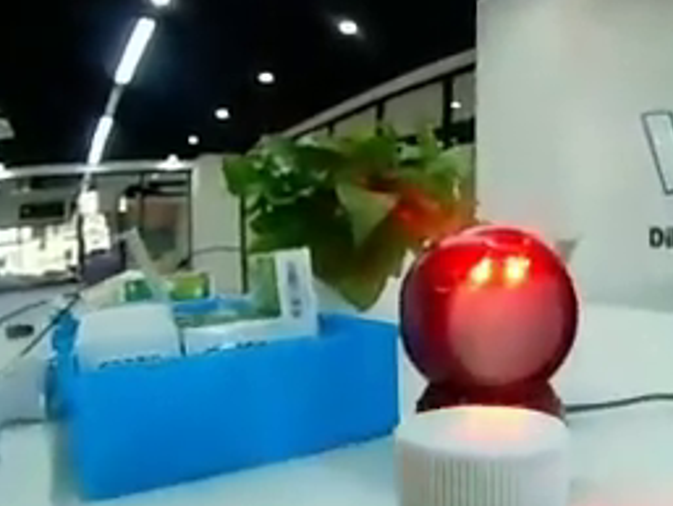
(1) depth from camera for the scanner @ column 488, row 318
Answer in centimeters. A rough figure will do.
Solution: approx. 25 cm
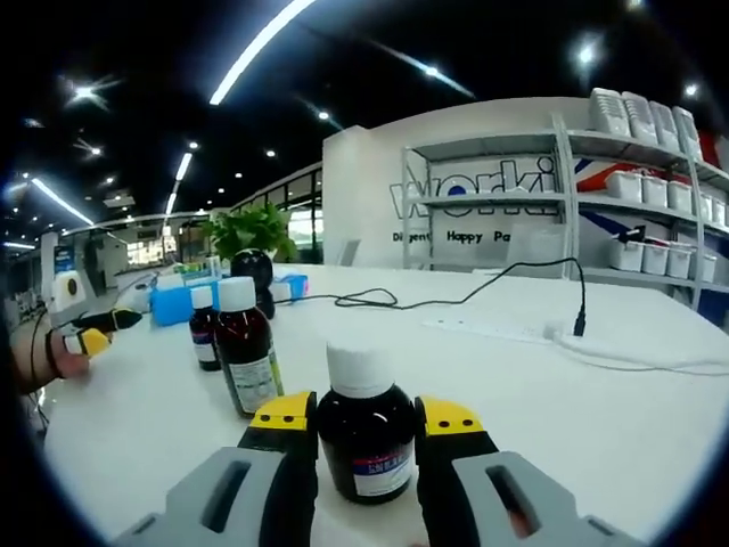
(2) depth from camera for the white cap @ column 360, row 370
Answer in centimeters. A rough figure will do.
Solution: approx. 9 cm
